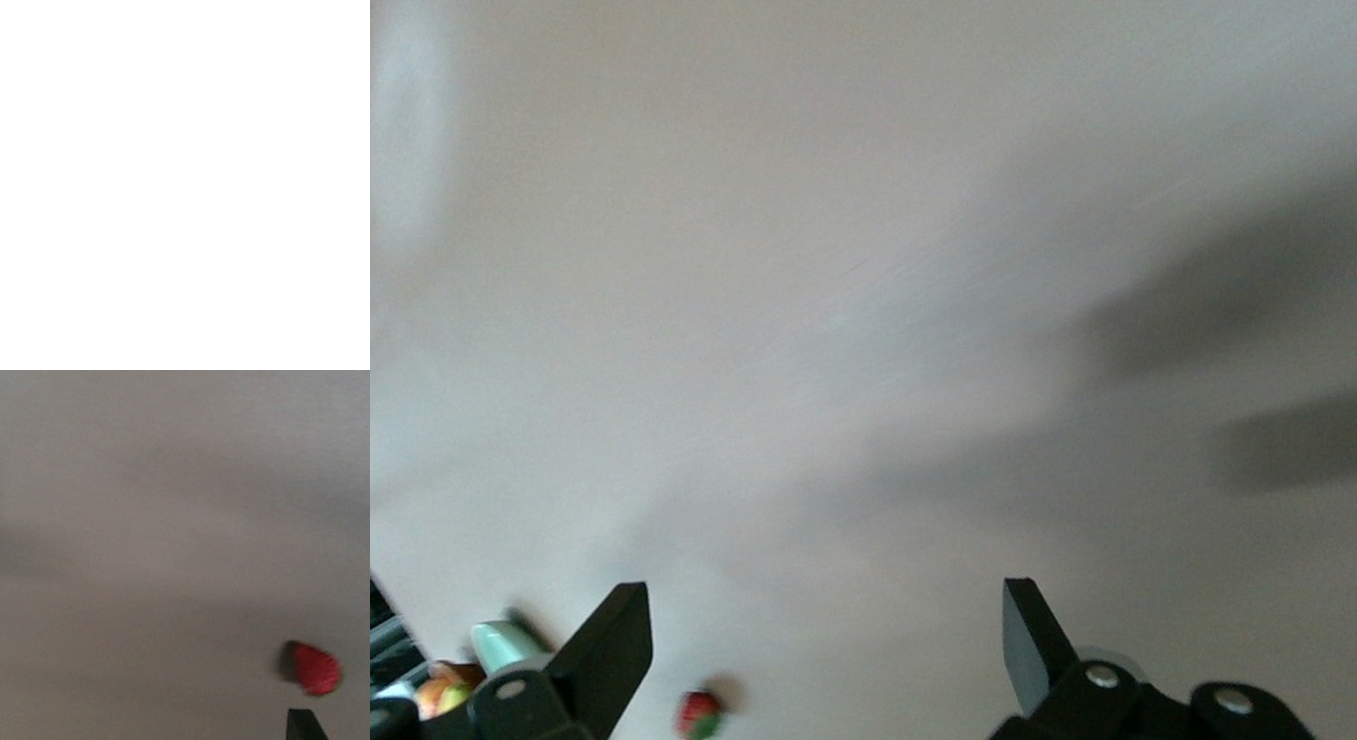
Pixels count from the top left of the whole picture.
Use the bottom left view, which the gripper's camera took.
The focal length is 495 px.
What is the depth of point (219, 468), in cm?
30.2
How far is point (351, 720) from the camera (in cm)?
36.9
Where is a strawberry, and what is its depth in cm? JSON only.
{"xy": [313, 669], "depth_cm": 33.4}
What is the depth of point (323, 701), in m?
0.361
